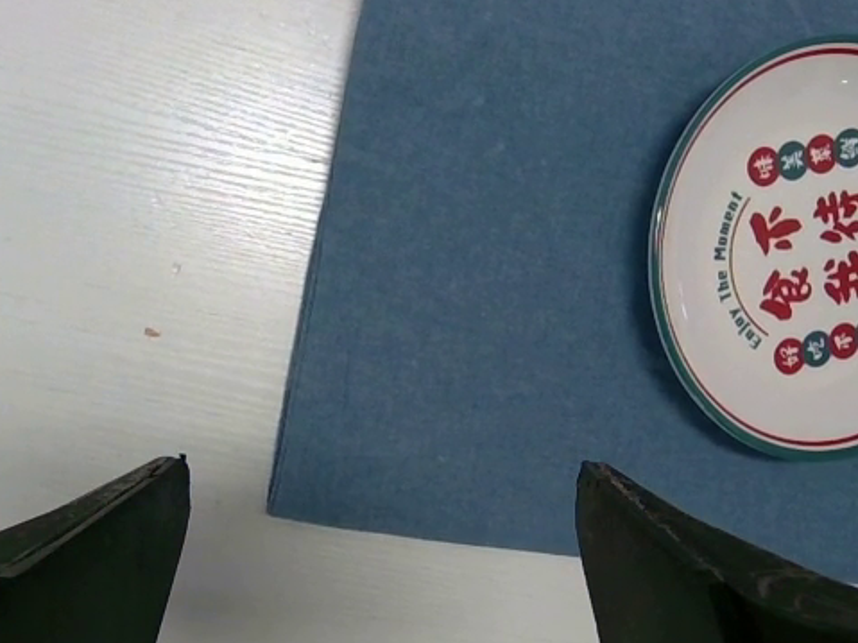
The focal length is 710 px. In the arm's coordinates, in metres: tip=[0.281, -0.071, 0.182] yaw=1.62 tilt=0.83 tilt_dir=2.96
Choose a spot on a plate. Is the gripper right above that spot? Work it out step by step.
Plate: pixel (821, 248)
Spot straight below the gripper: (306, 406)
Offset right in the image ≈ 0.257 m
Offset up in the image ≈ 0.074 m
Image right, in the arm's axes = (cos(yaw), sin(yaw)) = (cos(1.62), sin(1.62)) = (-0.049, 0.999)
Image up, in the arm's axes = (-sin(yaw), cos(yaw)) = (-0.999, -0.049)
Move = offset right × image right + offset up × image up = 0.257 × (-0.049, 0.999) + 0.074 × (-0.999, -0.049) = (-0.087, 0.253) m
Goal = tip + move = (0.281, -0.071) + (-0.087, 0.253) = (0.194, 0.182) m
Length of the move = √((-0.087)² + 0.253²) = 0.268 m
Lined up (within 0.02 m)? 0.268 ≥ 0.02, so no
